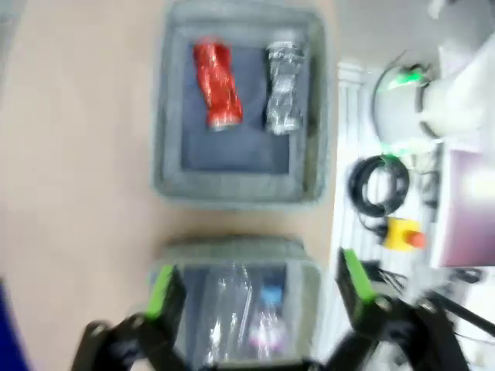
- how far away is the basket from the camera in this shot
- 15.7 in
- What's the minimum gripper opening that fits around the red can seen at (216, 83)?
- 1.9 in
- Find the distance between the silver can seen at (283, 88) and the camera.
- 14.4 in
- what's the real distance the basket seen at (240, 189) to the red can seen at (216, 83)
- 5.9 in
